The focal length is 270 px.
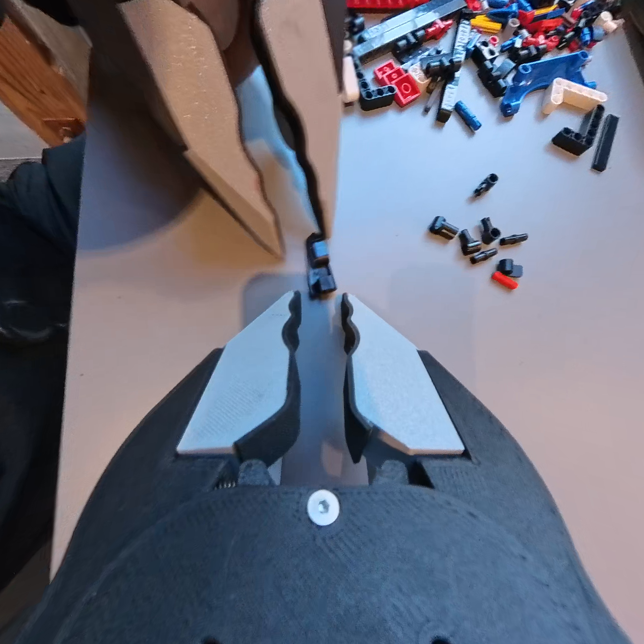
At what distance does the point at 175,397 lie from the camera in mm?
76

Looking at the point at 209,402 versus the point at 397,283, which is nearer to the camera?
the point at 209,402

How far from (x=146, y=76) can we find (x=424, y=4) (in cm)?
22.0

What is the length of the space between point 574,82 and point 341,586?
31.9 centimetres

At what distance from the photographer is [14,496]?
159mm

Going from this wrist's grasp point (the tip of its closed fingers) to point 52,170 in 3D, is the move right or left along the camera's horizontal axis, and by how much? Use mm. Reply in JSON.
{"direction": "left", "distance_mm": 272}

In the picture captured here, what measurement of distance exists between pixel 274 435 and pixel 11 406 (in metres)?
0.190

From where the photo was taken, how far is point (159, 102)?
99 millimetres

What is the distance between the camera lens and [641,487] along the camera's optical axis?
14.7 cm

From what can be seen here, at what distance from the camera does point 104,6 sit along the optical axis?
0.084 meters

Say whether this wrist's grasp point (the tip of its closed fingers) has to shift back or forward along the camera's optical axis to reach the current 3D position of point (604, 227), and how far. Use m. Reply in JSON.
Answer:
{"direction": "forward", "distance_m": 0.026}

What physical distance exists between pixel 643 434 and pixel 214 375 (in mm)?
231

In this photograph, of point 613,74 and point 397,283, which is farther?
point 613,74

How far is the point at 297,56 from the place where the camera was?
0.107 metres

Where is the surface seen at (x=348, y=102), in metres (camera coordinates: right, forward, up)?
(0.017, 0.177, 0.144)

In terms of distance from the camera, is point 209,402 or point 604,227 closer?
point 209,402

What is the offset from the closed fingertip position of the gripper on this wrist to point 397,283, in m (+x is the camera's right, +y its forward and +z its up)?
(0.045, 0.007, 0.009)

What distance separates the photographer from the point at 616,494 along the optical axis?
0.145 m

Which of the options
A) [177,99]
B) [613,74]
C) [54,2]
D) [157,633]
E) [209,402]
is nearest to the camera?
[157,633]

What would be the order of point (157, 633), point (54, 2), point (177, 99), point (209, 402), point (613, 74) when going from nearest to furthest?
1. point (157, 633)
2. point (209, 402)
3. point (177, 99)
4. point (54, 2)
5. point (613, 74)

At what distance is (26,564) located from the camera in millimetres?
190

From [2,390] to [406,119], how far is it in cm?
29.8

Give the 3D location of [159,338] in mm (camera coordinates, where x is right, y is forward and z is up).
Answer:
(-86, 143, -9)

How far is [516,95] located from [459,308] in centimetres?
16.4

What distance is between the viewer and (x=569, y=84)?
190 mm

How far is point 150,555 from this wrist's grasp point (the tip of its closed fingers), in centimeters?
12.4

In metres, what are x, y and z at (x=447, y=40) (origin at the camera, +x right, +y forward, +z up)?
(0.093, 0.200, 0.208)
